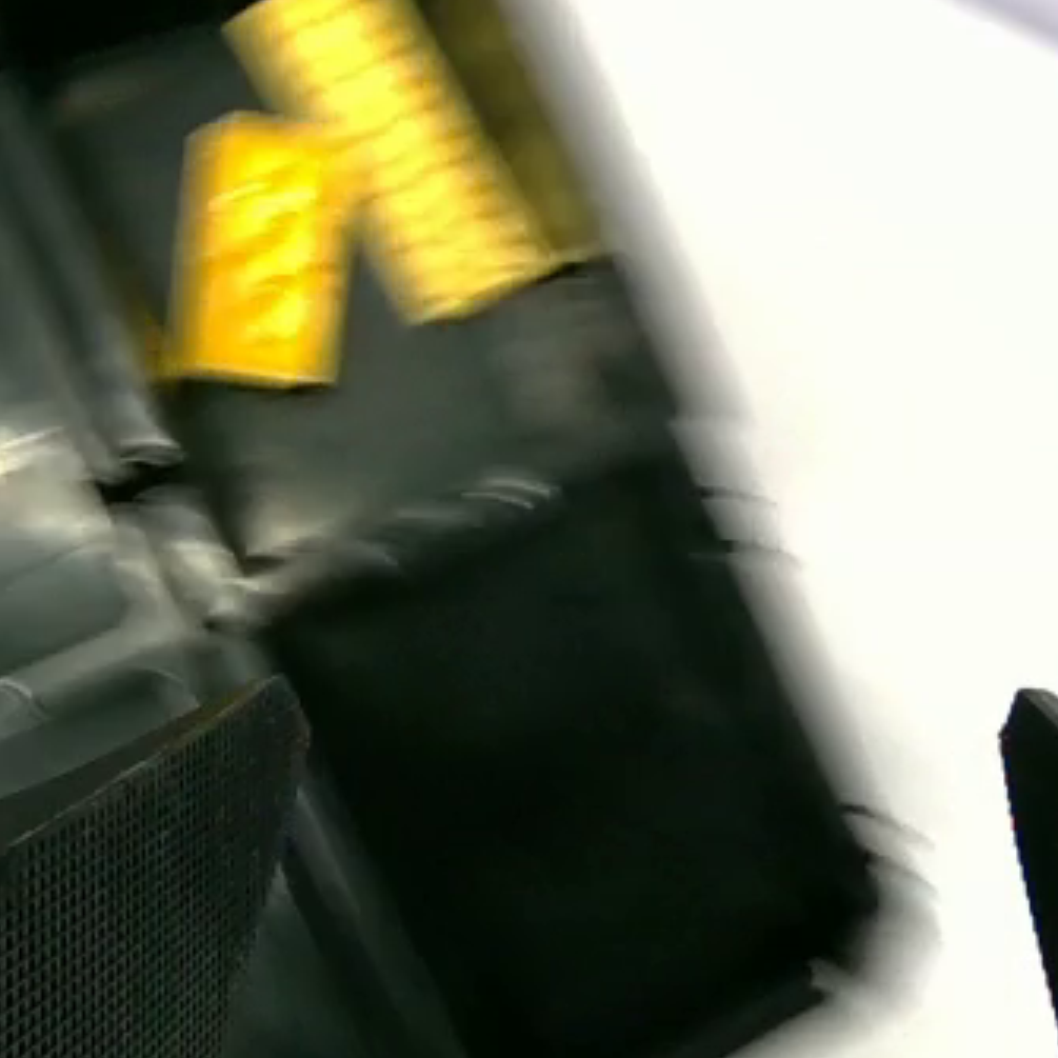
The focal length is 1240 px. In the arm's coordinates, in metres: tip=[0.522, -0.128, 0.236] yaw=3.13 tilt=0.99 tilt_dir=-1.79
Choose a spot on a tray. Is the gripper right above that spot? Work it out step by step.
Tray: pixel (576, 712)
Where the gripper would land: (448, 674)
Gap right in the picture ≈ 0.038 m
Gap up in the picture ≈ -0.011 m
Picture right, in the arm's axes = (cos(yaw), sin(yaw)) = (cos(3.13), sin(3.13)) = (-1.000, 0.012)
Picture up, in the arm's axes = (-sin(yaw), cos(yaw)) = (-0.012, -1.000)
Move = gap right · picture right + gap up · picture up = 0.038 · (-1.000, 0.012) + (-0.011) · (-0.012, -1.000) = (-0.038, 0.011) m
Target = tip + move = (0.522, -0.128) + (-0.038, 0.011) = (0.484, -0.117) m
Length of the move = √((-0.038)² + 0.011²) = 0.040 m
Lined up (within 0.02 m)? 0.040 ≥ 0.02, so no
